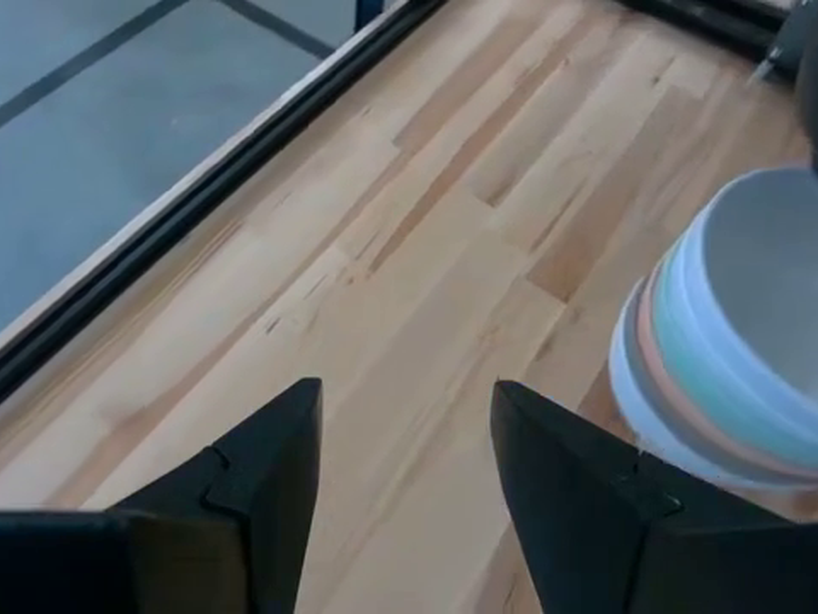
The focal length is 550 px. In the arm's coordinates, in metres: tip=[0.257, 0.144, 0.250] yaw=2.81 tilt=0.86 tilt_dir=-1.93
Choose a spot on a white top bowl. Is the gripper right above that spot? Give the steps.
White top bowl: pixel (803, 266)
Going straight down, the gripper lands at: (373, 551)
Gap right in the picture ≈ 0.216 m
Gap up in the picture ≈ 0.119 m
Picture right, in the arm's axes = (cos(yaw), sin(yaw)) = (cos(2.81), sin(2.81)) = (-0.946, 0.326)
Picture up, in the arm's axes = (-sin(yaw), cos(yaw)) = (-0.326, -0.946)
Move = gap right × picture right + gap up × picture up = 0.216 × (-0.946, 0.326) + 0.119 × (-0.326, -0.946) = (-0.243, -0.042) m
New position = tip + move = (0.257, 0.144) + (-0.243, -0.042) = (0.014, 0.102) m
Length of the move = √((-0.243)² + (-0.042)²) = 0.247 m
Lined up (within 0.02 m)? 0.247 ≥ 0.02, so no
